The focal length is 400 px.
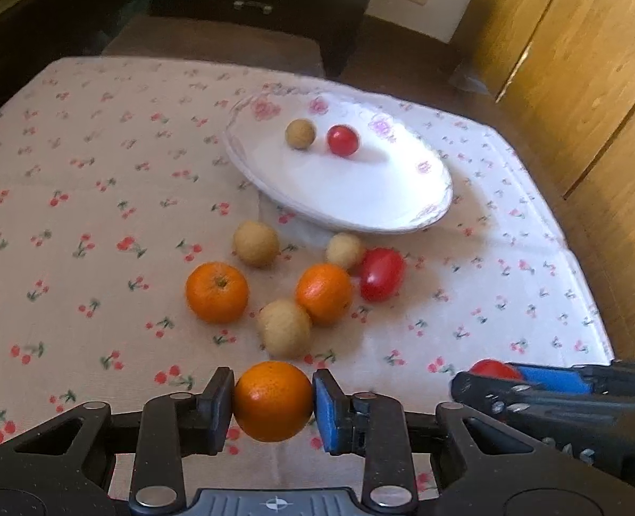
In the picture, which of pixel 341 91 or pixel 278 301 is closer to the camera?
pixel 278 301

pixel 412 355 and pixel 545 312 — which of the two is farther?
pixel 545 312

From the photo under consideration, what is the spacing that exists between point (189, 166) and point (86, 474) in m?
0.260

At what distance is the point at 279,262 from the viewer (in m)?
0.254

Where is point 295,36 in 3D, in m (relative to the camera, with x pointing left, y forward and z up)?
(0.025, 0.535, 0.334)

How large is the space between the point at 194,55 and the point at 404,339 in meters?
0.396

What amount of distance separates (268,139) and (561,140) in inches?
32.02

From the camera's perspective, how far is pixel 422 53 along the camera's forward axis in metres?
1.314

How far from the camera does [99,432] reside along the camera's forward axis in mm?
74

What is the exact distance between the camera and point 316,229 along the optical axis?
0.282 metres

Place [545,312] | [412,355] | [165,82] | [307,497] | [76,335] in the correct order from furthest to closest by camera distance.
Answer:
1. [165,82]
2. [545,312]
3. [412,355]
4. [76,335]
5. [307,497]

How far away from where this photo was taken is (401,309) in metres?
0.259

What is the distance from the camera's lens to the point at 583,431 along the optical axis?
10.1 centimetres

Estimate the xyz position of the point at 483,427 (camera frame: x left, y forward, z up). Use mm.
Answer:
(-42, 85, -40)

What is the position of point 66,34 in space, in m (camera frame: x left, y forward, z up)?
(0.361, 0.442, 0.350)

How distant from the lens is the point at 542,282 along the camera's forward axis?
32.6 centimetres

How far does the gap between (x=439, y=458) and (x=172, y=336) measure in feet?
0.511

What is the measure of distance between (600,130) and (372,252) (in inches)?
30.69

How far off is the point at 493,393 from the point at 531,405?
37 millimetres

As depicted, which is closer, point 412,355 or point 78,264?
point 78,264

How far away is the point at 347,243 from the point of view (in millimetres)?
251

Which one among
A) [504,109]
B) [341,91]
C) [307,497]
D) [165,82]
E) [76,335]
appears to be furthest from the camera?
[504,109]

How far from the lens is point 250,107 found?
317 millimetres
